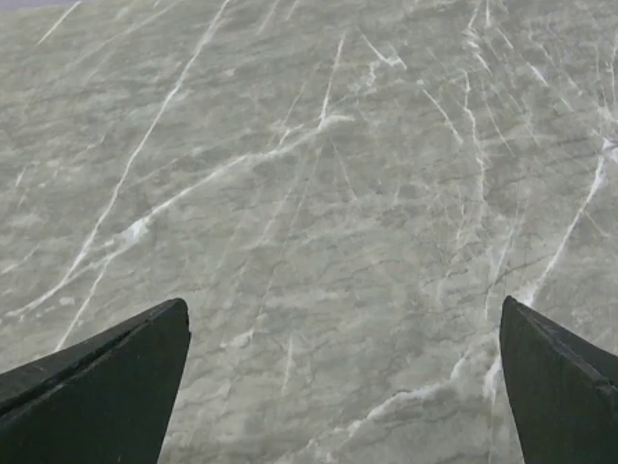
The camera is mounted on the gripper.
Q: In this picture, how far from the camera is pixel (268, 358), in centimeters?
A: 26.4
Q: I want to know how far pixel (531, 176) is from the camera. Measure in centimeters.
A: 30.1
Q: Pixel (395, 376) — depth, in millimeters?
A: 247
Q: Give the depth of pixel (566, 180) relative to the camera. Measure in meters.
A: 0.294
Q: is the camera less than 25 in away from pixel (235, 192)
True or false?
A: True.
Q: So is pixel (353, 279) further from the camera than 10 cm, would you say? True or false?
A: True.
